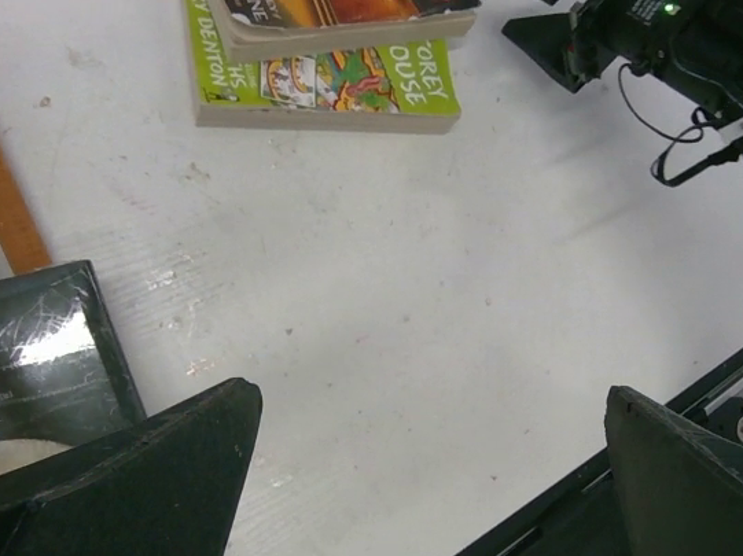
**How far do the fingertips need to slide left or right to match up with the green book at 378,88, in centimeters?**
Looks like 5.4 cm to the left.

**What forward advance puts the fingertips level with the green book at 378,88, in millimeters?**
Still 346 mm.

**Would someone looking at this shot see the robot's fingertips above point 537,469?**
Yes.

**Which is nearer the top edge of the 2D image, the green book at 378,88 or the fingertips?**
The green book at 378,88 is nearer the top of the 2D image than the fingertips.

